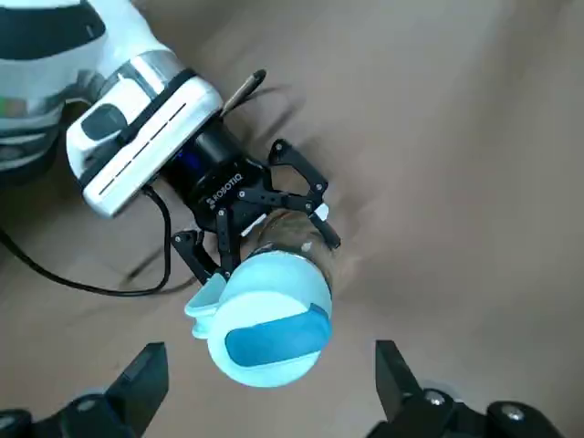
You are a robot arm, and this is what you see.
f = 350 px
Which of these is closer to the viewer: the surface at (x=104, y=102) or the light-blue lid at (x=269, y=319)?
The light-blue lid at (x=269, y=319) is the nearer one.
